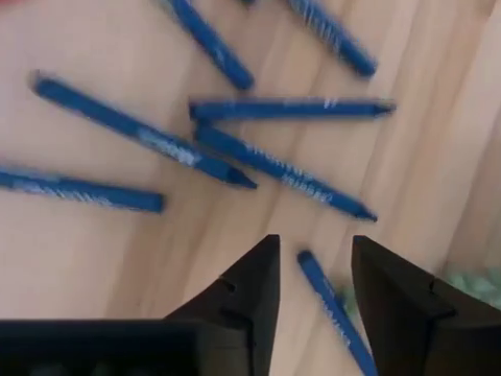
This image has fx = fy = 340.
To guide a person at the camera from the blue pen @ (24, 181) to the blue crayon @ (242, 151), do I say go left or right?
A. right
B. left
A.
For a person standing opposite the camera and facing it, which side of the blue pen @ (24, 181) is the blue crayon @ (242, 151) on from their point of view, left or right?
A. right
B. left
B.
